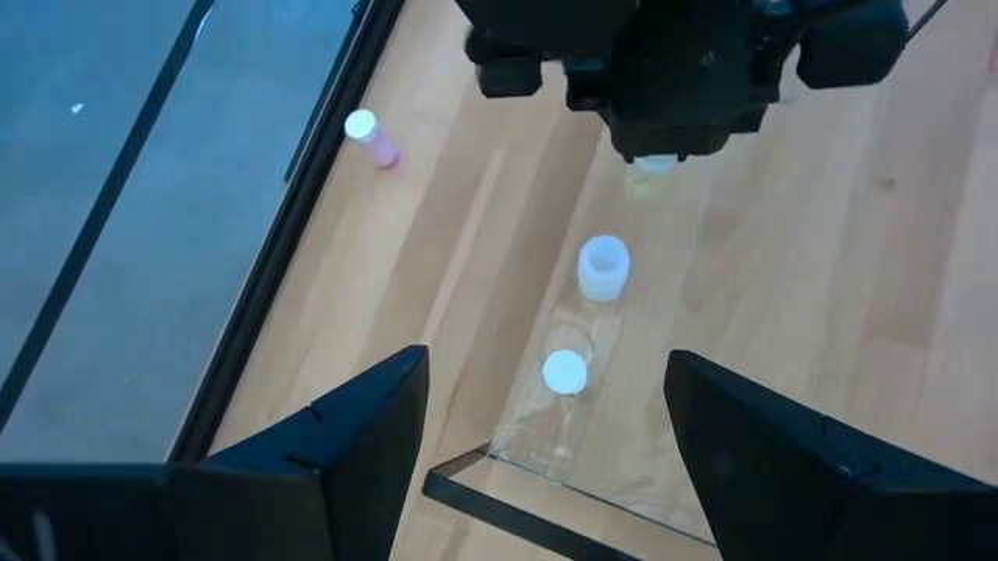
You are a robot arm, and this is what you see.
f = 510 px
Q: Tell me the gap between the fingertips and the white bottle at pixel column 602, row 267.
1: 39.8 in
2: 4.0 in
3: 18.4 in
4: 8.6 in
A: 4
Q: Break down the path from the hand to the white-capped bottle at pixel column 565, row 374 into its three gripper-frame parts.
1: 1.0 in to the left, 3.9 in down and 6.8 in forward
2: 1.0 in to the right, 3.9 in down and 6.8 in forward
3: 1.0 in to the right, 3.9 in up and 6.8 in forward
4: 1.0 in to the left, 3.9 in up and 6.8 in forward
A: 2
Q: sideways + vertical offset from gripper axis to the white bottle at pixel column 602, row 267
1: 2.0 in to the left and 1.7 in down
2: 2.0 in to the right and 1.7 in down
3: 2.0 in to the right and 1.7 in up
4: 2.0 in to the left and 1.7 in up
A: 2
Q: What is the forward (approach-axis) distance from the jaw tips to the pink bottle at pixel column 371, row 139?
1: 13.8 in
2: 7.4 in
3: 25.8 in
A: 1
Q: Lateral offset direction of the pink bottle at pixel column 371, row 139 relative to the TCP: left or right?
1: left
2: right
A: 1
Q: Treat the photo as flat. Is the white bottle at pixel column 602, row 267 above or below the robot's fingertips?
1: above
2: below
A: 1
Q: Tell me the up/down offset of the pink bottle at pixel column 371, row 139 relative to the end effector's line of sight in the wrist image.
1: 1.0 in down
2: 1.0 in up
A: 2
